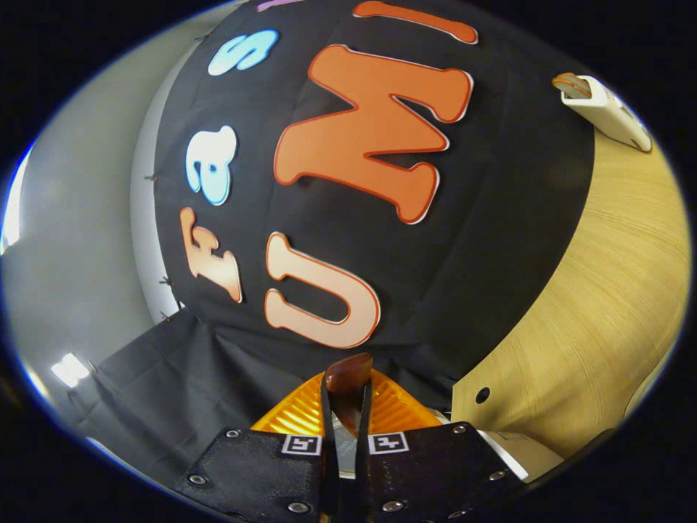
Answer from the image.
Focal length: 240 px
Who's closer to the camera, point [186, 359] or point [497, 370]?
point [497, 370]
Judge whether point [197, 351] lies more than 0.6 metres away from the camera.
yes
In this picture, how far from the camera is point [193, 182]?
0.496 metres
From where this photo was taken, how far away is point [319, 379]?
0.115 metres
What is the depth value of point [396, 348]?
0.493 metres
Would you say point [245, 243] lies more than 0.29 metres from where the camera is?
yes
